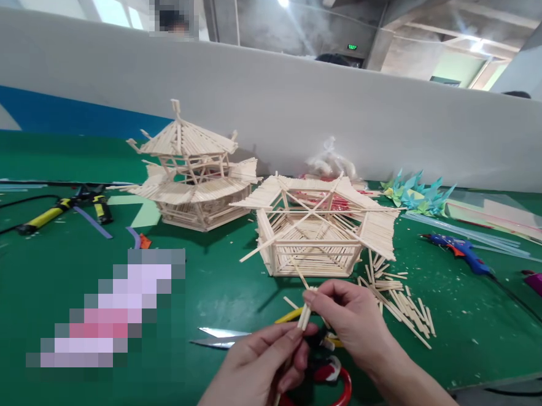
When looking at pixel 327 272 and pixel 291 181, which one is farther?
pixel 291 181

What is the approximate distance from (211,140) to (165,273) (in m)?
0.307

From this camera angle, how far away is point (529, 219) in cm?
46.0

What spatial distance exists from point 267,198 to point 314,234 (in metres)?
0.155

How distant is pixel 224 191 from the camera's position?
0.402m

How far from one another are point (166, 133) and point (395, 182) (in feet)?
1.948

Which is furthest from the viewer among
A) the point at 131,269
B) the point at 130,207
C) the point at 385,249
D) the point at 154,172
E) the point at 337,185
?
the point at 130,207

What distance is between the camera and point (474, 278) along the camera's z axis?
0.316 m

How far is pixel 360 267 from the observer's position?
35.7 centimetres

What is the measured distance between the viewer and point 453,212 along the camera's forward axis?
509 millimetres

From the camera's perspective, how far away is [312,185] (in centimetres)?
42.0

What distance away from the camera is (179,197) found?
1.268ft

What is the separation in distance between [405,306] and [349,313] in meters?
0.200

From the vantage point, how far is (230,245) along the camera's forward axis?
0.419 meters

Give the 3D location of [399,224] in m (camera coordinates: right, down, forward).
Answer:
(0.336, 0.081, 0.459)

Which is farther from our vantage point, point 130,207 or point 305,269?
point 130,207

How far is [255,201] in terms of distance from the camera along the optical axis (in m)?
0.369

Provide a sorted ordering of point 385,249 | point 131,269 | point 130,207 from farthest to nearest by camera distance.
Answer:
1. point 130,207
2. point 131,269
3. point 385,249

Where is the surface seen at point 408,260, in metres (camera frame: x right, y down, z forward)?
(0.287, 0.165, 0.364)

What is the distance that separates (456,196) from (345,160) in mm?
500

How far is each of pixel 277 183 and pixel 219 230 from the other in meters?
0.181

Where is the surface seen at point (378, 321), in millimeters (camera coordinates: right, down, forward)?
(104, 156, 180)

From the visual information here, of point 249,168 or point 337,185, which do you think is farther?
point 249,168
